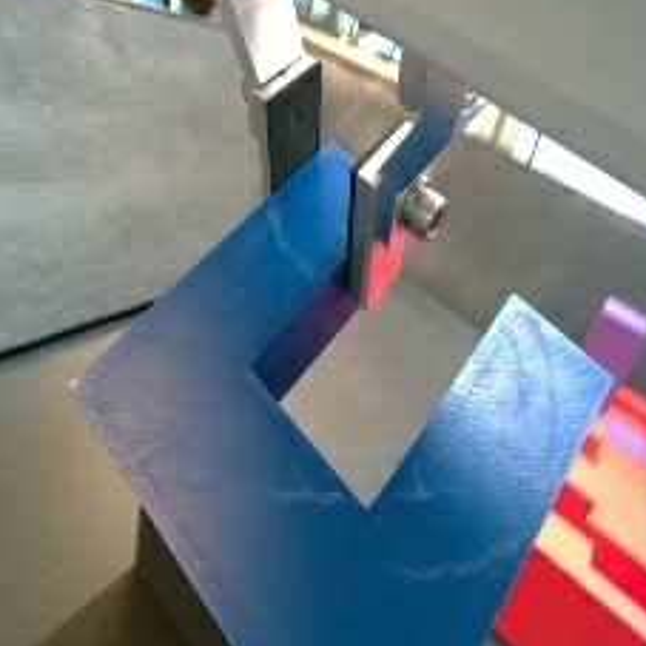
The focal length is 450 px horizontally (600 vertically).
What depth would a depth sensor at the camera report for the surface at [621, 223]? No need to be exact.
approximately 450 millimeters

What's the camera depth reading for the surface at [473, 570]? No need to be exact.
approximately 99 millimeters

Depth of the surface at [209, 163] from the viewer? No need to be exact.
approximately 428 millimeters

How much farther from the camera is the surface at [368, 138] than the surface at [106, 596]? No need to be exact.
approximately 385 millimeters

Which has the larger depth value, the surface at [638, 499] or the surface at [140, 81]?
the surface at [140, 81]

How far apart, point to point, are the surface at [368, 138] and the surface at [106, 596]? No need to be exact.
approximately 492 millimeters

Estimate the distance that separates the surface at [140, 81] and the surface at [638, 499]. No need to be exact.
approximately 454 millimeters

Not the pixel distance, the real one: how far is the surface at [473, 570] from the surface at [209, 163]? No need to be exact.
approximately 392 millimeters

